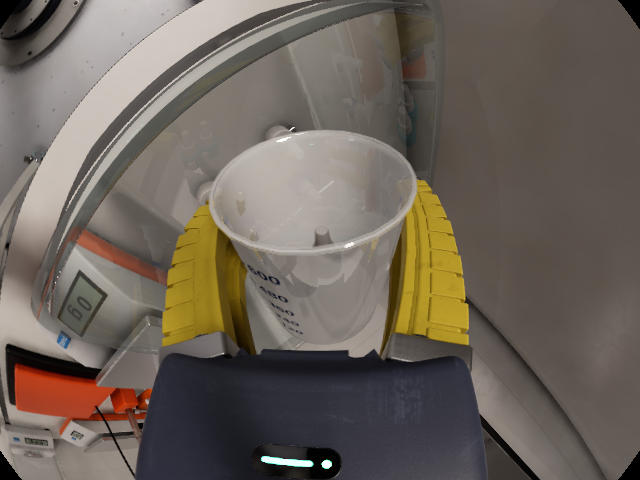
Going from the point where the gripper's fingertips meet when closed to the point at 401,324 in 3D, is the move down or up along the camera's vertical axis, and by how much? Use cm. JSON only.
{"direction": "down", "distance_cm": 4.2}

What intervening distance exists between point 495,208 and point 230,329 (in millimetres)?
410

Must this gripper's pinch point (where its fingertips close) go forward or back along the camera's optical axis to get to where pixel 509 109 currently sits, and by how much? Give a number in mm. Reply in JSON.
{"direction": "forward", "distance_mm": 28}

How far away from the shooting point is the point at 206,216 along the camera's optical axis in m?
0.112

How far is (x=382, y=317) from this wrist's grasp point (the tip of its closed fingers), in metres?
0.633

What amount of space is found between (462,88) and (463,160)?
0.126 m

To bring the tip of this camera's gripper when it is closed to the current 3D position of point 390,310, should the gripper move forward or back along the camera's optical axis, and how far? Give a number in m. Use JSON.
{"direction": "back", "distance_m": 0.047}

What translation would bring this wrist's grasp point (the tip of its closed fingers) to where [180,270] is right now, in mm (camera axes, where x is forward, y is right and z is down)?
(-64, -57, 30)

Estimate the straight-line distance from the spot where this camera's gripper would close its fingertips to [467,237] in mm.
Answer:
435

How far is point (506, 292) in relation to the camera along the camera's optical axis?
405 mm

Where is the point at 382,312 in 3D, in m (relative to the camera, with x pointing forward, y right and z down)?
(0.693, 0.199, 0.231)

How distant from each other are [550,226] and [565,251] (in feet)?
0.163

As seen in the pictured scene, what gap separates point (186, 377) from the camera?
0.152 ft

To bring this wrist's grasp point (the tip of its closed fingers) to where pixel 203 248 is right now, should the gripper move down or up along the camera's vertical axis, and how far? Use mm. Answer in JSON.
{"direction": "down", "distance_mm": 21}

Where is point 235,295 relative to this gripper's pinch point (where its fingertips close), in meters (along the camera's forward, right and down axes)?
(-0.035, -0.043, 0.046)

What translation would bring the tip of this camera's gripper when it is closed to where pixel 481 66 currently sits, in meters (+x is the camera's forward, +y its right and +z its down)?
(0.017, 0.184, -0.180)

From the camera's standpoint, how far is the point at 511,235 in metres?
0.304

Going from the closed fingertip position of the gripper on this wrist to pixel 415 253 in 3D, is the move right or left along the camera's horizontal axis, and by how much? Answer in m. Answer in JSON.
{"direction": "right", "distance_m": 0.037}

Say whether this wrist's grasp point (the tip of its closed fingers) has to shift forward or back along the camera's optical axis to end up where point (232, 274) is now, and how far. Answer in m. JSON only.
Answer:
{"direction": "back", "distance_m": 0.024}

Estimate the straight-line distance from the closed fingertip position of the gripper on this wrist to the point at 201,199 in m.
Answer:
0.124
